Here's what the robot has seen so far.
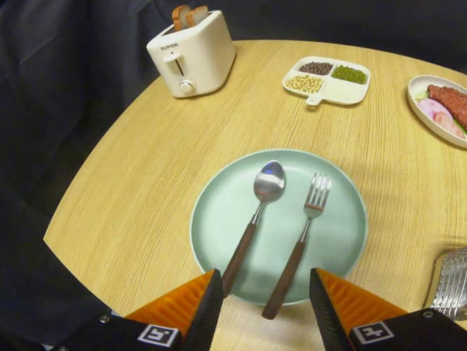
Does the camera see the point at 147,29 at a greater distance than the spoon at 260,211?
Yep.

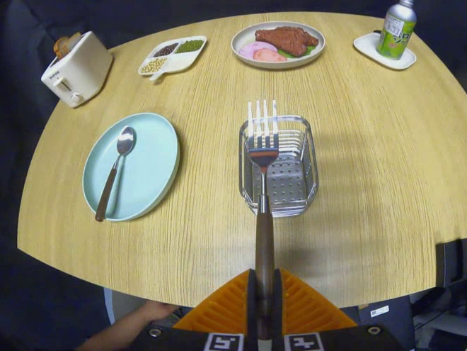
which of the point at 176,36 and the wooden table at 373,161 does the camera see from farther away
The point at 176,36.

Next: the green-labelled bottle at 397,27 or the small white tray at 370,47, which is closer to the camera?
The green-labelled bottle.

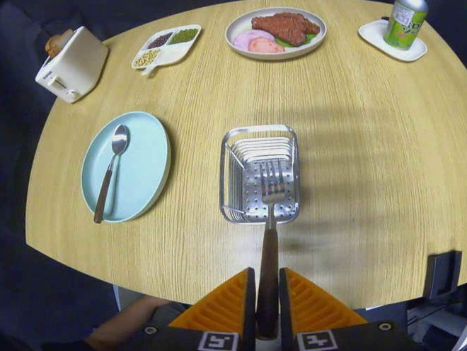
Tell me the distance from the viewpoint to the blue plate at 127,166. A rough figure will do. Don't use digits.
Three hundred eighty-seven millimetres.

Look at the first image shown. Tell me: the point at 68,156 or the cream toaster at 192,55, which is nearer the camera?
The cream toaster at 192,55.

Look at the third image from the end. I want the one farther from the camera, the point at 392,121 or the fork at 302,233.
The point at 392,121.

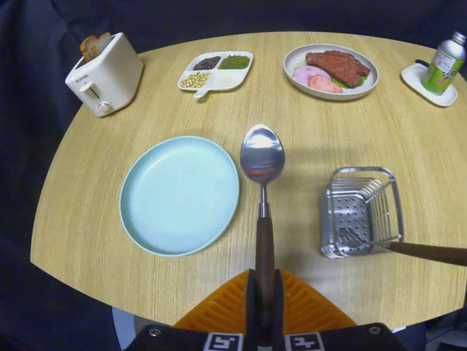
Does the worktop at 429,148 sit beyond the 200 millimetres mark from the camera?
Yep.

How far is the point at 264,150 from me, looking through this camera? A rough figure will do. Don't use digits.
One hundred ninety-four millimetres.

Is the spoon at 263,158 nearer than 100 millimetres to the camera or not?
Nope.

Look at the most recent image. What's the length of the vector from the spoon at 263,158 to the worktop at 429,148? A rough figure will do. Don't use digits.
Three hundred forty-seven millimetres.

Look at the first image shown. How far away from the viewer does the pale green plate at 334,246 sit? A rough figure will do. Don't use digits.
Two hundred thirty-six millimetres.

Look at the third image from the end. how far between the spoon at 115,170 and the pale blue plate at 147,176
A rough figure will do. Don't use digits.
Sixty-one millimetres.

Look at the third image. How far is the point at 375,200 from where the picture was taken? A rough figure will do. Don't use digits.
Two hundred seventy-three millimetres.

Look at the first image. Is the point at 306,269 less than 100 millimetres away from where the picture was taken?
Nope.

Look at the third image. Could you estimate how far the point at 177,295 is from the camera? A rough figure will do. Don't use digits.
Three hundred twelve millimetres.

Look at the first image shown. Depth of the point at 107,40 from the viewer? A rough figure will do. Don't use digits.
Six hundred forty-four millimetres.

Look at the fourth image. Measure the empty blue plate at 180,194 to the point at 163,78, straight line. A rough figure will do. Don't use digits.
Four hundred one millimetres.

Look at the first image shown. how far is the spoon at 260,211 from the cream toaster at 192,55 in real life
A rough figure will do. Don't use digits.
Three hundred thirty-five millimetres.

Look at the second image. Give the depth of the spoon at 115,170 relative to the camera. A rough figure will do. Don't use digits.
Three hundred sixty-five millimetres.

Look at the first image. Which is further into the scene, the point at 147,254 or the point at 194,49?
The point at 194,49.

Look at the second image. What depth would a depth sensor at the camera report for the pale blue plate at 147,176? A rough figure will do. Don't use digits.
Three hundred sixty-nine millimetres.

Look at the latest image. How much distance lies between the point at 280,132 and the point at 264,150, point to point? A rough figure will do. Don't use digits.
Two hundred ten millimetres.

